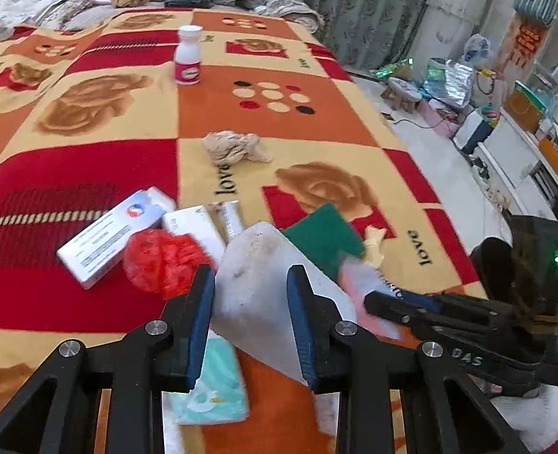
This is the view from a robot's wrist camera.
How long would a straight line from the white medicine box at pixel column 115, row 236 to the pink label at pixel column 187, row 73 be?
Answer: 0.341 m
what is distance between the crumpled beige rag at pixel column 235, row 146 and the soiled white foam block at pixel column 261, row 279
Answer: 0.264 m
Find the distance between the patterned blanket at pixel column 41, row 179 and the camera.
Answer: 0.269 m
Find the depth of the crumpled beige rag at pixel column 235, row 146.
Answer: 0.347 m
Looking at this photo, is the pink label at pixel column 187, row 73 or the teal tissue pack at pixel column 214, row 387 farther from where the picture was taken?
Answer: the pink label
